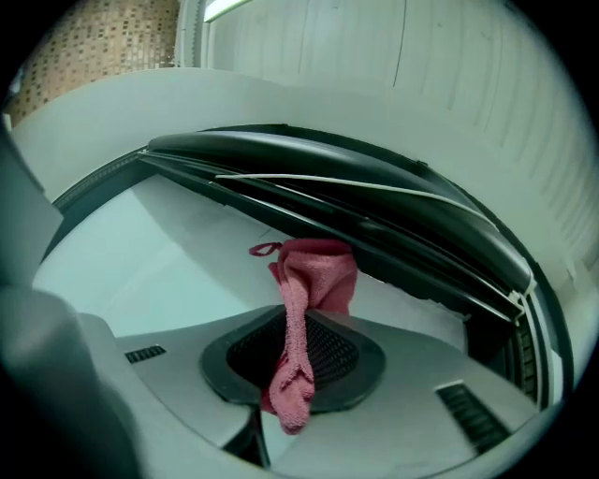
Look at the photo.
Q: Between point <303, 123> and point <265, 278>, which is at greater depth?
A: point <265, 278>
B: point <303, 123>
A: B
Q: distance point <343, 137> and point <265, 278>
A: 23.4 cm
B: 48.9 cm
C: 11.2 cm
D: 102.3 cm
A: D
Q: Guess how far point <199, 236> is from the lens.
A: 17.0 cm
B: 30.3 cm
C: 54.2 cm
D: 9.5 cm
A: A
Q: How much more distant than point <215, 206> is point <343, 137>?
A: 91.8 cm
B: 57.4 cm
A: B
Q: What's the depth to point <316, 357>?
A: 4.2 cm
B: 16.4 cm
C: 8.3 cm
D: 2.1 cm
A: C
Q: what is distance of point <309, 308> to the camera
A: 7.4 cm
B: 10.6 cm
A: B
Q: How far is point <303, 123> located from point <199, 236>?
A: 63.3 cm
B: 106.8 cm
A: B
